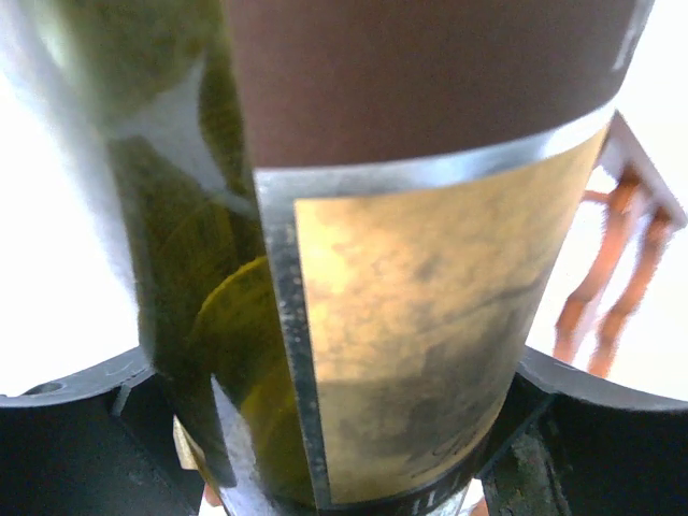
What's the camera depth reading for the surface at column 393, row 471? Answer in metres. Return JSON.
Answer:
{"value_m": 0.076}
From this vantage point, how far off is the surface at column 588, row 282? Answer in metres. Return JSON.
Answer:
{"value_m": 0.317}
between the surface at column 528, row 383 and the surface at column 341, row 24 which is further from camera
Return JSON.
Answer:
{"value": "surface at column 528, row 383"}
